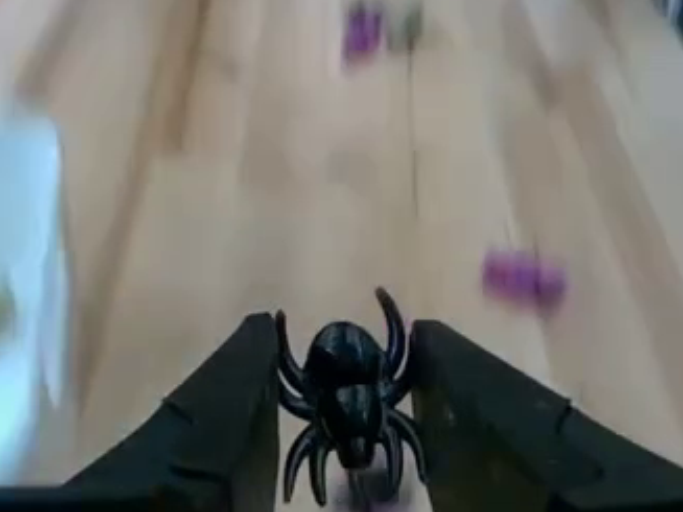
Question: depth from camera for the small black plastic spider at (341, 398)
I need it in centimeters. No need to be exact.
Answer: 11 cm

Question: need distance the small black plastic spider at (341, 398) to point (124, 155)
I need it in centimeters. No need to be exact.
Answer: 26 cm

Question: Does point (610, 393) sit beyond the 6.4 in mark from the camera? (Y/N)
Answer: Y

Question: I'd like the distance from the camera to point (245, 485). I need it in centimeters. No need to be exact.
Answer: 6 cm

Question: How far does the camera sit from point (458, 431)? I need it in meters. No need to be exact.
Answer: 0.08 m

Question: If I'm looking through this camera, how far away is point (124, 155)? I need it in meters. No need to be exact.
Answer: 0.33 m

